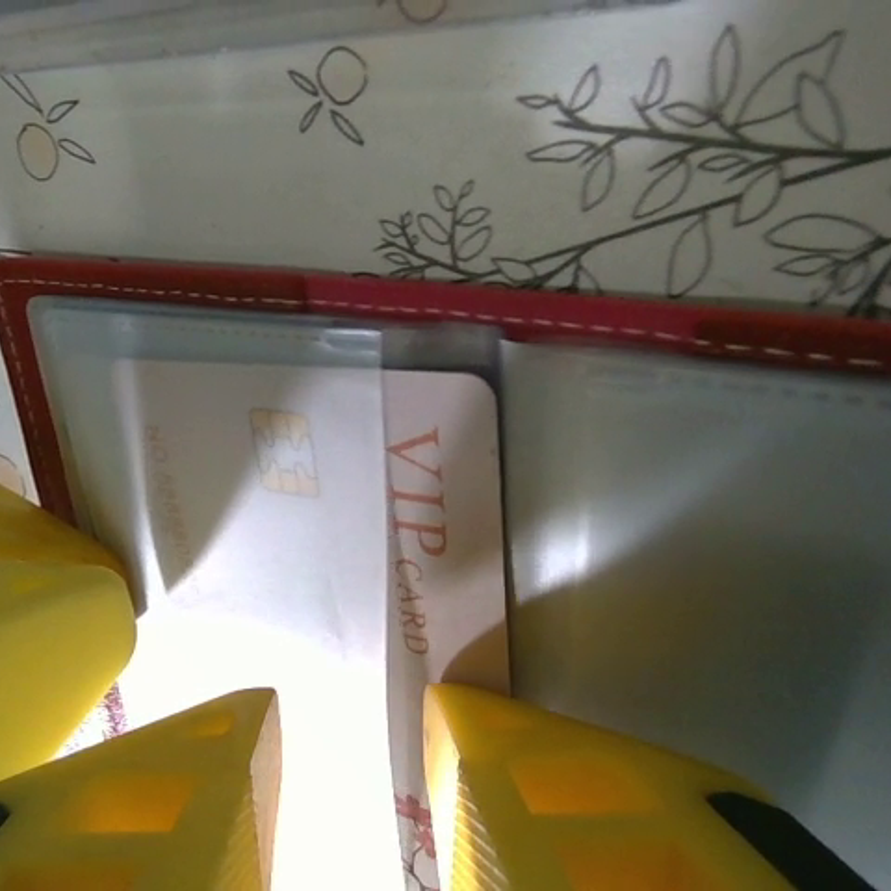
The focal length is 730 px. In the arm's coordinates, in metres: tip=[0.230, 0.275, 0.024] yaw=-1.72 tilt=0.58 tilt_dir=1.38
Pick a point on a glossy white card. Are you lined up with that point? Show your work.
Glossy white card: pixel (305, 502)
Spot straight below the gripper: (389, 681)
Gap right in the image ≈ -0.012 m
Gap up in the image ≈ 0.026 m
Image right, in the arm's axes = (cos(yaw), sin(yaw)) = (cos(-1.72), sin(-1.72)) = (-0.149, -0.989)
Image up, in the arm's axes = (-sin(yaw), cos(yaw)) = (0.989, -0.149)
Move = gap right × image right + gap up × image up = -0.012 × (-0.149, -0.989) + 0.026 × (0.989, -0.149) = (0.028, 0.008) m
Target = tip + move = (0.230, 0.275) + (0.028, 0.008) = (0.258, 0.283) m
Length of the move = √(0.028² + 0.008²) = 0.029 m
Lined up (within 0.02 m)? 0.029 ≥ 0.02, so no
